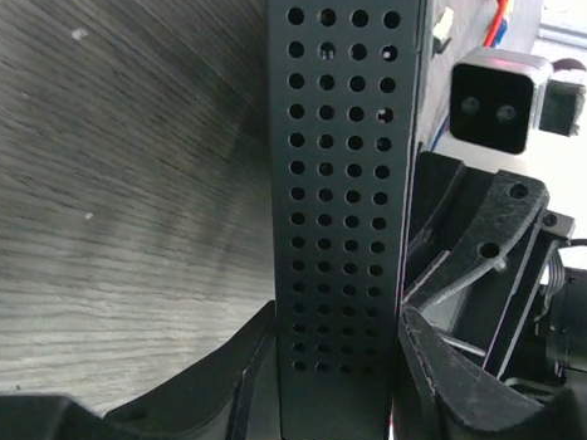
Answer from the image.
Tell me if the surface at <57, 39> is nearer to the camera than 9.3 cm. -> No
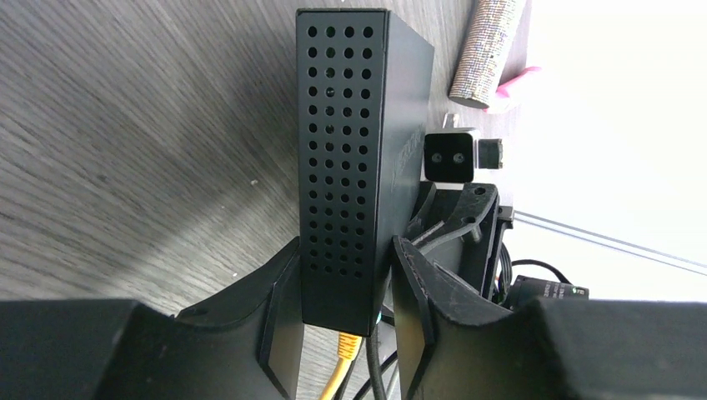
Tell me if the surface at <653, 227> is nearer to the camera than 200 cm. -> Yes
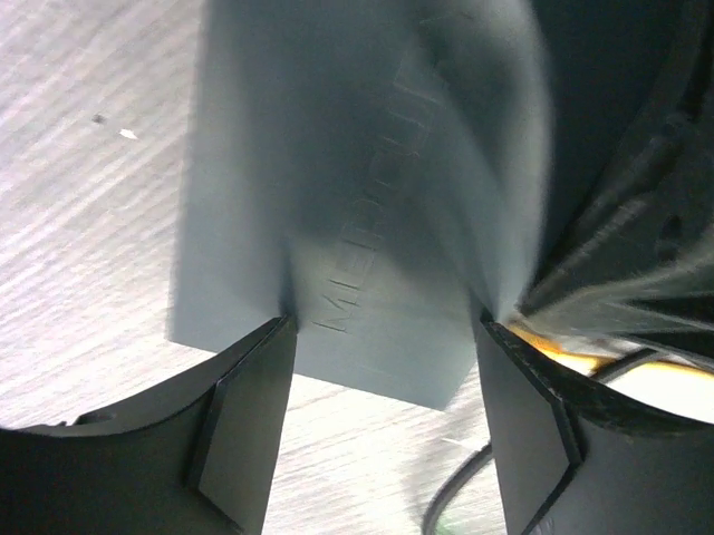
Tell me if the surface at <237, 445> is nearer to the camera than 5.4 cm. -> No
